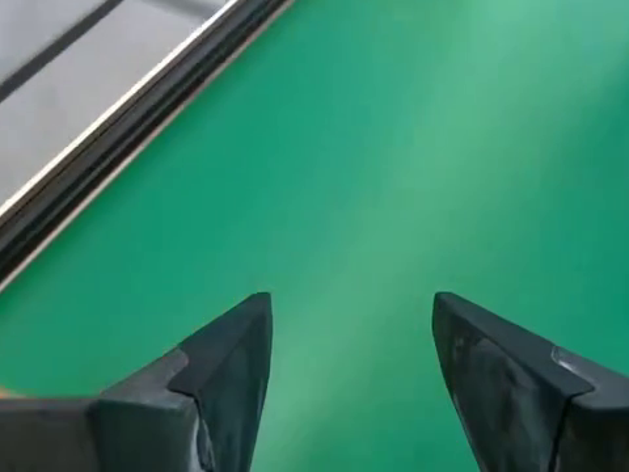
Q: What depth does the camera see point (350, 116) at?
A: 31.9 centimeters.
Q: How far back from the lens is point (422, 219)?
A: 27.6 centimeters.
Q: Could you figure out which of point (560, 353) and point (392, 393) is farther away?
A: Point (392, 393).
Q: Where along the depth axis is point (340, 295), counting from the camera?
A: 25.2 centimeters.
Q: Give me the depth of point (524, 278).
A: 25.6 centimeters.
Q: Taking 40 centimeters as the threshold, is point (340, 122) beyond it from the camera? (Y/N)
A: N.
